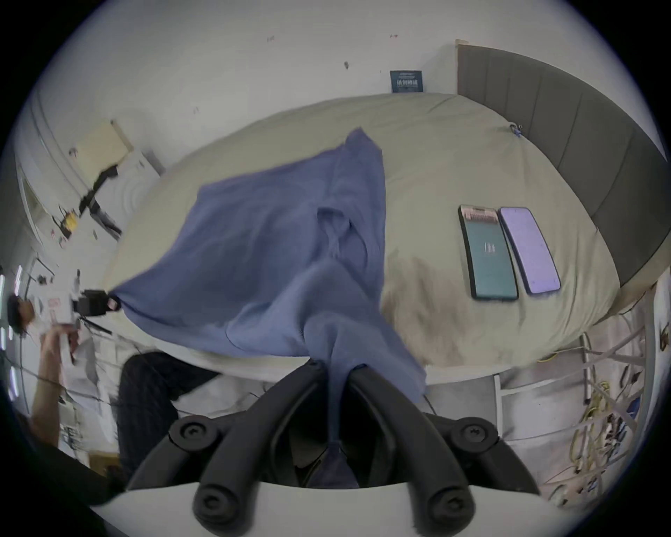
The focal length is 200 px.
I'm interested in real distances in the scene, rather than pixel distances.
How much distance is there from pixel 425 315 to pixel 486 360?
12.0cm

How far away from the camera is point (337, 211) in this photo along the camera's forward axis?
1.028 feet

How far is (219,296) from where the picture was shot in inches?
12.20

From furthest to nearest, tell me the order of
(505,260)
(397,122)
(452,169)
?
(397,122)
(452,169)
(505,260)

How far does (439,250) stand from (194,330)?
16.87 inches

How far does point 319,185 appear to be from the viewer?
37.2cm

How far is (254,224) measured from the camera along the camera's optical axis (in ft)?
1.202

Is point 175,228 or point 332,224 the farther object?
point 175,228

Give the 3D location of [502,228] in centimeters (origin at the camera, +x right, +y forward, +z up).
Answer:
(27.5, 24.9, 6.6)

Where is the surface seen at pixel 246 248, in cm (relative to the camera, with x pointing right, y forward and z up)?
(-16.5, 34.3, 3.7)

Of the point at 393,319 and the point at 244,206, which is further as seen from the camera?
the point at 244,206

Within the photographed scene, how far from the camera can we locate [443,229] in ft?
0.919

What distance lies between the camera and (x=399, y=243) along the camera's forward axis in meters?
0.286

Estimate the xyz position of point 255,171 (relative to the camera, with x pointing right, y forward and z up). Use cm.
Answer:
(-22.7, 49.3, 27.8)

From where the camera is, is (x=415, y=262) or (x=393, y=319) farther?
(x=415, y=262)

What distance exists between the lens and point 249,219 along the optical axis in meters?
0.381

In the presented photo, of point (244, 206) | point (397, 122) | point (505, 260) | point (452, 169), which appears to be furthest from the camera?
point (397, 122)

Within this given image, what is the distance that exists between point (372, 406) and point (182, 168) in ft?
4.471

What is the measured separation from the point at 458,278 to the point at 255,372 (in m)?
0.351

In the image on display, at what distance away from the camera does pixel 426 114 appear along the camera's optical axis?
1.545 feet

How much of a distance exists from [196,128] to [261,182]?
3.890ft

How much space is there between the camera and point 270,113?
35.46 inches

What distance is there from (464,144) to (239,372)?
70.0 cm
